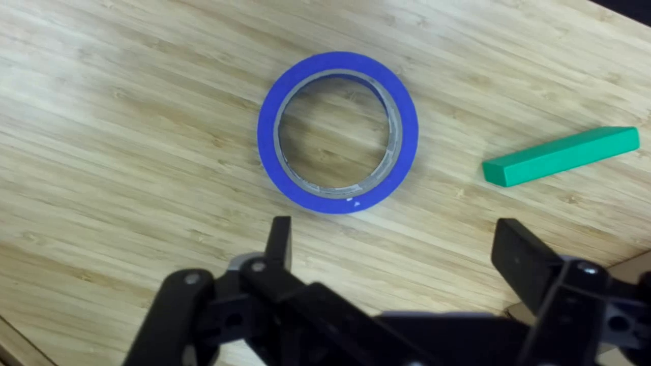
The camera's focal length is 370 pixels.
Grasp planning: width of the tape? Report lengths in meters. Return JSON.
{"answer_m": 0.102}
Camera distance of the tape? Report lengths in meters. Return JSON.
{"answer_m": 0.228}
